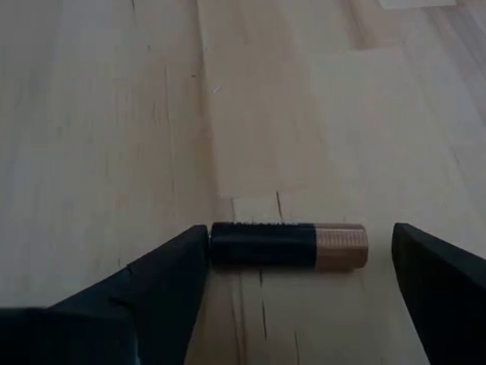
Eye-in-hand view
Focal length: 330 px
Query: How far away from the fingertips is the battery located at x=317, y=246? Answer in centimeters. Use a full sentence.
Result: The battery located at x=317, y=246 sits 1 cm from the gripper's fingertips.
